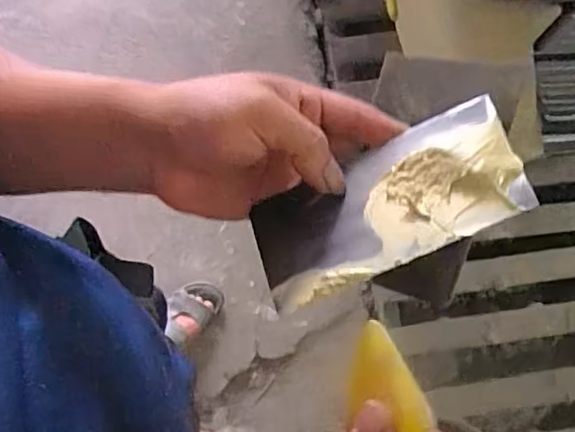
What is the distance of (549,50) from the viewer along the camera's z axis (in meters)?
0.868

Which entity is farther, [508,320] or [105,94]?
[508,320]

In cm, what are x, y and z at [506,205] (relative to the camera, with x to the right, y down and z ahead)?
(10.0, -0.5, 26.9)

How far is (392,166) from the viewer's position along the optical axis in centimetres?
30.3

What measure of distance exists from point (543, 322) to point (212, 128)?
1265 millimetres

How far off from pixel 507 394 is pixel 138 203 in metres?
0.960

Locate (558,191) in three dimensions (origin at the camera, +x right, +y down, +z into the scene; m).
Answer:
(0.710, -0.064, 1.541)

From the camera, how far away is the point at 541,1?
0.749m

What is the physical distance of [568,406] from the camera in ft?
4.501

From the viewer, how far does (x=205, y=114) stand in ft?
0.920

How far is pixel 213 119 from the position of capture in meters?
0.279

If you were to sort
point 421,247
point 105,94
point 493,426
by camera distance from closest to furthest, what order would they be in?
point 421,247 < point 105,94 < point 493,426

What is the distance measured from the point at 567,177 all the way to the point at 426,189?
1.331m

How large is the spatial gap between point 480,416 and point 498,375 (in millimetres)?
146

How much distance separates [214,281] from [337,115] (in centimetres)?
108.4

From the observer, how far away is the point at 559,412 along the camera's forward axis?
1366mm

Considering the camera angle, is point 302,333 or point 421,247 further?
point 302,333

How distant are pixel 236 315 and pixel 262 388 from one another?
177 mm

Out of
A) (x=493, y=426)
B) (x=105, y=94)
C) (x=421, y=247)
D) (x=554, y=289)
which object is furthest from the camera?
(x=554, y=289)

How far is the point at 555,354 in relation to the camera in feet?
4.744

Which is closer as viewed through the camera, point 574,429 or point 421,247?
point 421,247

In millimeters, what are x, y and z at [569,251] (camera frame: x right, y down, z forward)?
(702, 87, 1463)

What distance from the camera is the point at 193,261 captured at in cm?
136.7
